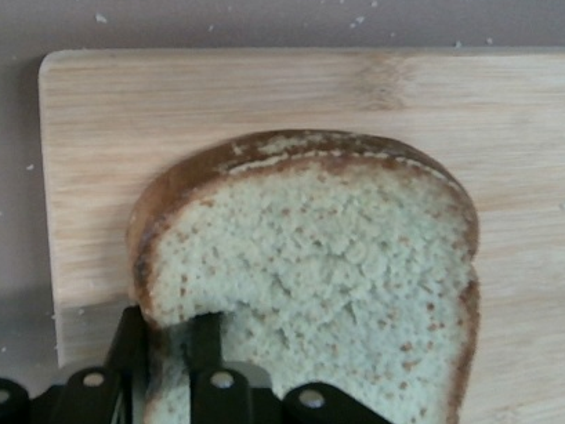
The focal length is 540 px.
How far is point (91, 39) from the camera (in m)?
0.149
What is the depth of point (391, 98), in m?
0.162
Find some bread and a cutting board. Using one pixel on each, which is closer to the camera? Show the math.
Bread: pixel (330, 241), depth ≈ 14.4 cm
Cutting board: pixel (532, 127), depth ≈ 17.9 cm
Depths: 14.4 < 17.9
Answer: bread
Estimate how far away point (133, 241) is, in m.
0.146
